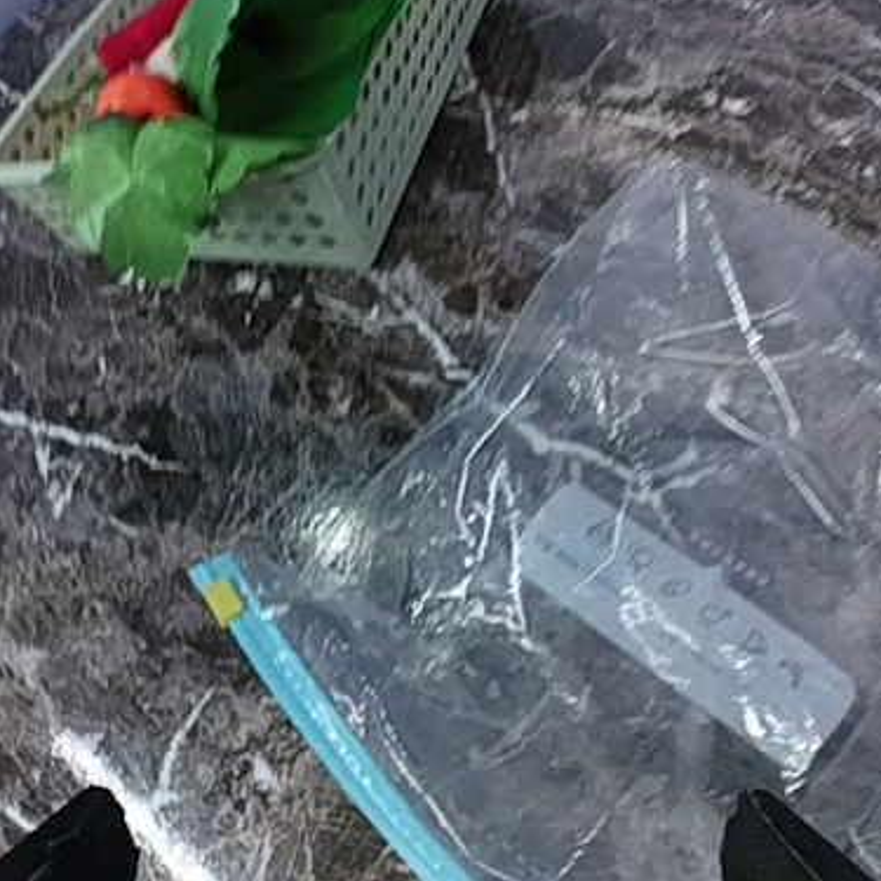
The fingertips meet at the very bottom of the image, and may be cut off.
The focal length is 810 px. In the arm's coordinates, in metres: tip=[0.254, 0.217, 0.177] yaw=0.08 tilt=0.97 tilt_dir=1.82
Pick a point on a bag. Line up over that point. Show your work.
Bag: at (736, 536)
Where the gripper would land: (553, 836)
Offset right in the image: about 0.070 m
Offset up in the image: about 0.096 m
Image right, in the arm's axes = (cos(yaw), sin(yaw)) = (cos(0.08), sin(0.08)) = (0.997, 0.080)
Image up, in the arm's axes = (-sin(yaw), cos(yaw)) = (-0.080, 0.997)
Move = offset right * image right + offset up * image up = 0.070 * (0.997, 0.080) + 0.096 * (-0.080, 0.997) = (0.062, 0.101) m
Goal = tip + move = (0.254, 0.217) + (0.062, 0.101) = (0.316, 0.318) m
Distance to move = sqrt(0.062^2 + 0.101^2) = 0.119 m
Lined up before the move (within 0.02 m)? 0.119 >= 0.02, so no
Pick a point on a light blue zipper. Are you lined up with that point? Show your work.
Light blue zipper: at (313, 715)
Where the gripper would land: (553, 836)
Offset right in the image: about -0.071 m
Offset up in the image: about 0.040 m
Image right, in the arm's axes = (cos(yaw), sin(yaw)) = (cos(0.08), sin(0.08)) = (0.997, 0.080)
Image up, in the arm's axes = (-sin(yaw), cos(yaw)) = (-0.080, 0.997)
Move = offset right * image right + offset up * image up = -0.071 * (0.997, 0.080) + 0.040 * (-0.080, 0.997) = (-0.074, 0.034) m
Goal = tip + move = (0.254, 0.217) + (-0.074, 0.034) = (0.180, 0.251) m
Distance to move = sqrt((-0.074)^2 + 0.034^2) = 0.081 m
Lined up (within 0.02 m)? 0.081 >= 0.02, so no
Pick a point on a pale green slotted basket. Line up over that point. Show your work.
Pale green slotted basket: at (318, 210)
Where the gripper would land: (553, 836)
Offset right in the image: about -0.072 m
Offset up in the image: about 0.235 m
Image right, in the arm's axes = (cos(yaw), sin(yaw)) = (cos(0.08), sin(0.08)) = (0.997, 0.080)
Image up, in the arm's axes = (-sin(yaw), cos(yaw)) = (-0.080, 0.997)
Move = offset right * image right + offset up * image up = -0.072 * (0.997, 0.080) + 0.235 * (-0.080, 0.997) = (-0.091, 0.229) m
Goal = tip + move = (0.254, 0.217) + (-0.091, 0.229) = (0.163, 0.446) m
Distance to move = sqrt((-0.091)^2 + 0.229^2) = 0.246 m
Lined up before the move (within 0.02 m)? 0.246 >= 0.02, so no
